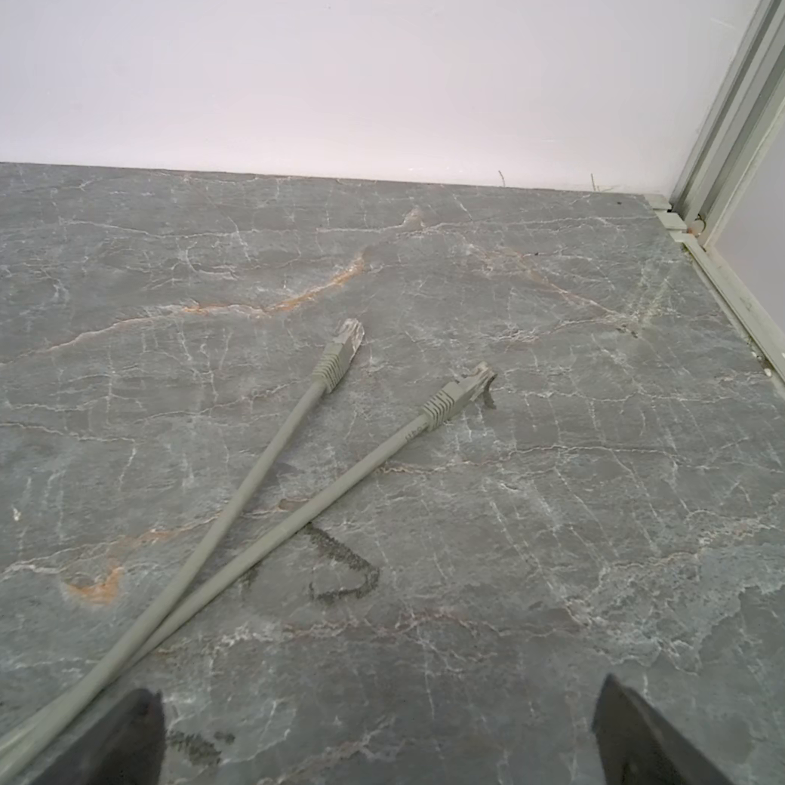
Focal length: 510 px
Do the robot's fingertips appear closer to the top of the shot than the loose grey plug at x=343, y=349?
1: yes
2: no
2

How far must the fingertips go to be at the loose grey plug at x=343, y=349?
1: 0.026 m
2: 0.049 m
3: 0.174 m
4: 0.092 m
3

